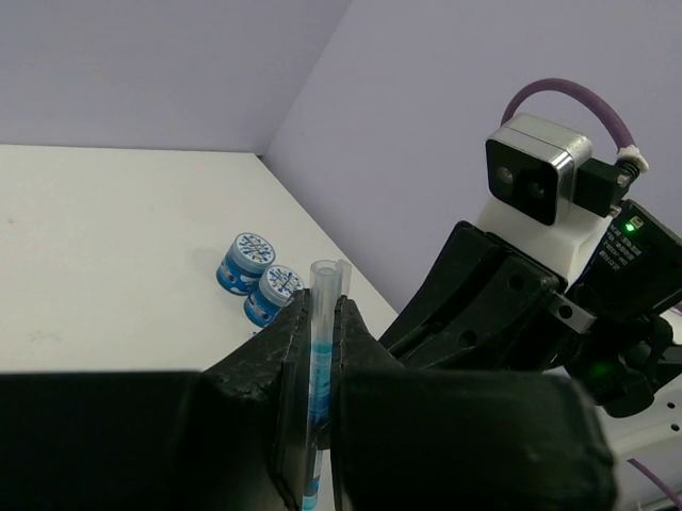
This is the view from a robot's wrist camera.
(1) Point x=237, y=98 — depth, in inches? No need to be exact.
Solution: 31 in.
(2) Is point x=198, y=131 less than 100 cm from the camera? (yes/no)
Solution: Yes.
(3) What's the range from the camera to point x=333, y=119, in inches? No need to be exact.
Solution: 35 in.
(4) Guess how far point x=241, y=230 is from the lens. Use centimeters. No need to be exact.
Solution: 73 cm.
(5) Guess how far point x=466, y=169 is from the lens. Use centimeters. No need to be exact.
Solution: 75 cm.
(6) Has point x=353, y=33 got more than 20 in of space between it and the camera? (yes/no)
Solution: Yes.
